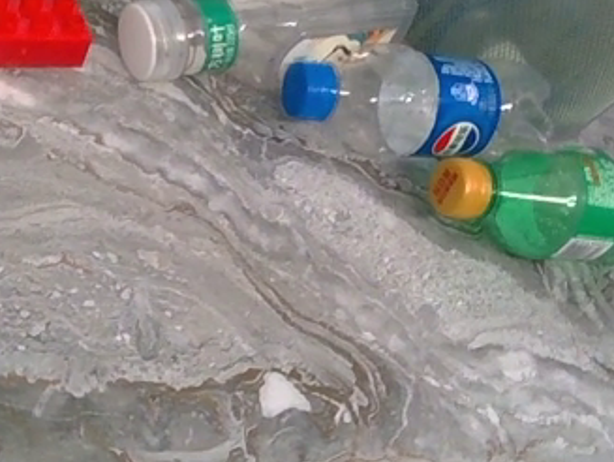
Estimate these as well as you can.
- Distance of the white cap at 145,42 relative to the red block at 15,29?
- approximately 59 mm
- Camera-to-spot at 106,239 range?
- approximately 297 mm
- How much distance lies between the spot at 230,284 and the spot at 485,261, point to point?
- approximately 156 mm
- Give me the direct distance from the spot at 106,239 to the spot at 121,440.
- approximately 82 mm
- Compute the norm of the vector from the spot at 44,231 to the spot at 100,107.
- approximately 78 mm
